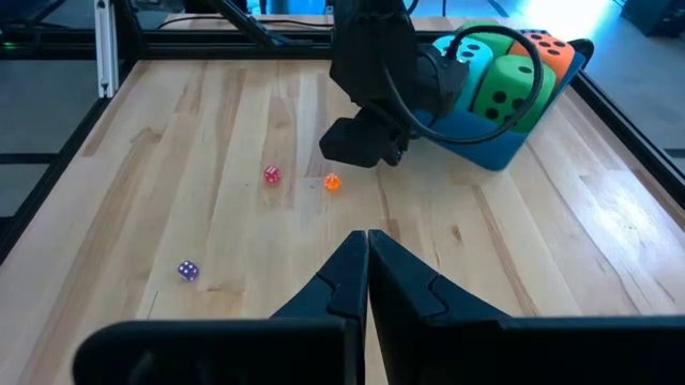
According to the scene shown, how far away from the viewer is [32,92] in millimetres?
525

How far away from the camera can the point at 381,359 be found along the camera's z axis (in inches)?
11.09

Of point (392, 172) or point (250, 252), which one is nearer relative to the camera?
point (250, 252)

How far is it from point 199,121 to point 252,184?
14.8 cm

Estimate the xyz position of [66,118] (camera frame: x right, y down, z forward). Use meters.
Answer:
(-0.384, -0.102, 0.483)

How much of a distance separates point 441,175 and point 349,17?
24.0 centimetres

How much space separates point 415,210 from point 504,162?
12.9 cm

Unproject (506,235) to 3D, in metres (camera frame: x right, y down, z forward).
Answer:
(0.175, 0.048, 0.367)

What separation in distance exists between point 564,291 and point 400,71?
25.8 centimetres

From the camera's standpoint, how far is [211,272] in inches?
12.91

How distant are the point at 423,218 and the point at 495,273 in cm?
8.9

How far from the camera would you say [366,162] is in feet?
1.065

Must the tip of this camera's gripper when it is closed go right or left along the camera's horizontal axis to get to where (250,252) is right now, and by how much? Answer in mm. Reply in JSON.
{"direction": "left", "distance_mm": 99}

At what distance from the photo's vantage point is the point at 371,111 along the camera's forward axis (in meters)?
0.340

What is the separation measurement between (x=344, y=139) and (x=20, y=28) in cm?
64.9

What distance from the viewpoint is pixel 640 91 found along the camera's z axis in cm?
224.3

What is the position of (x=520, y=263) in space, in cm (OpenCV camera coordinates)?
(17.9, 7.3, 34.5)

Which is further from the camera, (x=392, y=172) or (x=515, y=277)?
(x=392, y=172)

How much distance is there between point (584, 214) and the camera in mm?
390

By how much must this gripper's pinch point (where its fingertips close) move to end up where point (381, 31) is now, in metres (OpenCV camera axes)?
(0.017, -0.127, 0.128)

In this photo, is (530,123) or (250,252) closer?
(250,252)

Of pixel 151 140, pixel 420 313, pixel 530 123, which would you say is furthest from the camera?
pixel 151 140

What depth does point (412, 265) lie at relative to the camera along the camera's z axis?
0.080m

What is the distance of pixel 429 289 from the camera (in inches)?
2.72

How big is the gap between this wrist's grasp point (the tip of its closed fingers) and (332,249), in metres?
0.244

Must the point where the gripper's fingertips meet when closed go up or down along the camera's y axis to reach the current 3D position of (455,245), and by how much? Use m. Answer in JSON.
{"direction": "down", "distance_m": 0.038}

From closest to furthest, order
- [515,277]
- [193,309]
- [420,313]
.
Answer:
[420,313]
[193,309]
[515,277]
